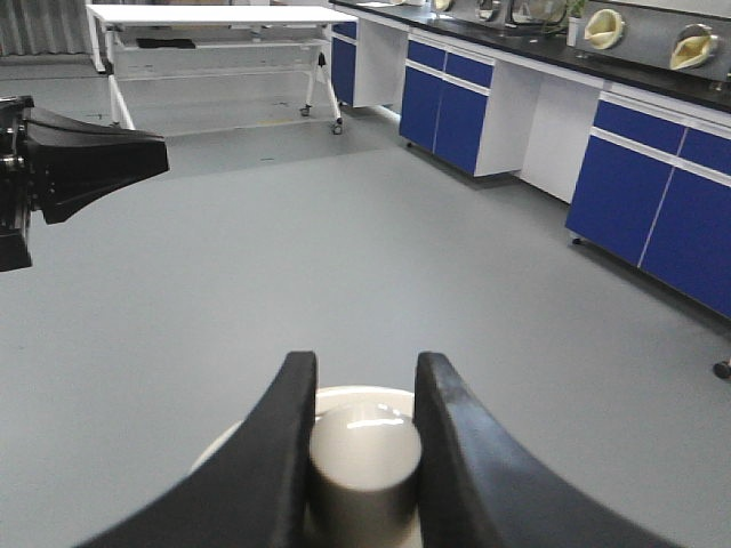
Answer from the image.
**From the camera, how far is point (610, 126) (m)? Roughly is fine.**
2.21

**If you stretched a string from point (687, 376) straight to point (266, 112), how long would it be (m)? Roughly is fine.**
3.20

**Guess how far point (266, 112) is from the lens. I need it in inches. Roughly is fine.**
161

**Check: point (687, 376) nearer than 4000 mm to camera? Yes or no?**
Yes.

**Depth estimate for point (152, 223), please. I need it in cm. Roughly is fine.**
247

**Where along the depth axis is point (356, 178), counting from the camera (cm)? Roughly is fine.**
308

